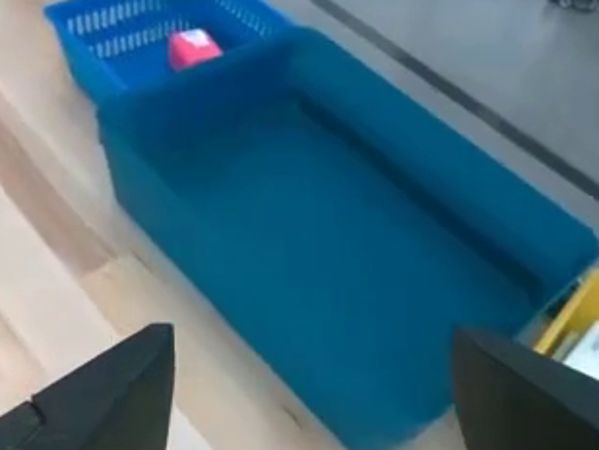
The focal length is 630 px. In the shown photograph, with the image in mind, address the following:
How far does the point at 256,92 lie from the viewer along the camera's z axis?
0.466 metres

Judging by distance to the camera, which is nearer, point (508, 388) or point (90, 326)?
point (508, 388)

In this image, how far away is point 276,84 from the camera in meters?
0.474

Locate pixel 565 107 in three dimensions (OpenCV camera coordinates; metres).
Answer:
(0.897, -0.398, 2.209)

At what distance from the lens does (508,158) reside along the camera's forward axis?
1957 mm

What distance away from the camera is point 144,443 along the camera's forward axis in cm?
8.5

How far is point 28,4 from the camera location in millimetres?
526

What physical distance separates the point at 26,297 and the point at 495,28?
245.7cm

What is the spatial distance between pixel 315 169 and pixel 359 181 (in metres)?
0.033

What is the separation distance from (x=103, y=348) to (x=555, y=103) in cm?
216.5

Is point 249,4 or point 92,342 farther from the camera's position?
point 249,4

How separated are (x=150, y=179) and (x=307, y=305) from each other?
0.121 meters

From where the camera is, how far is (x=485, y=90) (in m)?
2.186

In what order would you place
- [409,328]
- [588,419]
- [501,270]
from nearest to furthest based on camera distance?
[588,419] < [409,328] < [501,270]

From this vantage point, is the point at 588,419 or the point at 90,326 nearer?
the point at 588,419

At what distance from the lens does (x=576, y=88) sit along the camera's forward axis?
229.8 centimetres

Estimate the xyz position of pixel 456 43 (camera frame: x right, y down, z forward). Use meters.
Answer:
(0.568, -0.663, 2.359)

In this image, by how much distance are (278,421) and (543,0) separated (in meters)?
2.795

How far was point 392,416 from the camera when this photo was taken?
0.899ft

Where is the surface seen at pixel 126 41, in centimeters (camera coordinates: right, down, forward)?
(-13.6, -14.4, 48.7)

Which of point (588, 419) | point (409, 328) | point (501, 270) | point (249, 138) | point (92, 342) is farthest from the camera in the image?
point (249, 138)

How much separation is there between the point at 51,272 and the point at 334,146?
8.86 inches

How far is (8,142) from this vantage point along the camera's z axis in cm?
41.8
